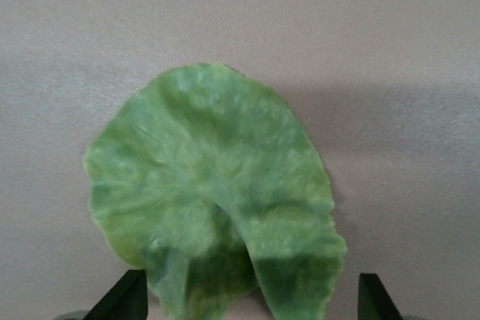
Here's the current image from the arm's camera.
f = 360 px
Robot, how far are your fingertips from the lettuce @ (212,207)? About 0.043m straight-line.
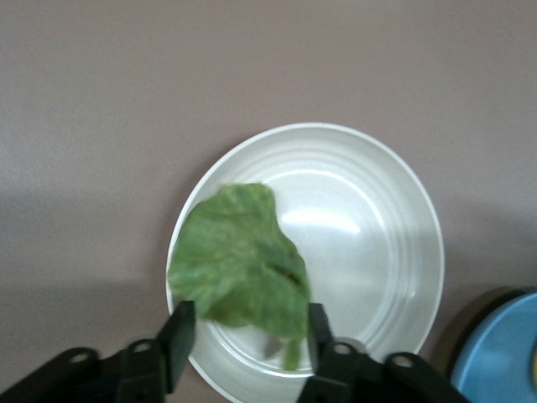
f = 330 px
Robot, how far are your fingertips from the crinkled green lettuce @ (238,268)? About 0.038m straight-line.
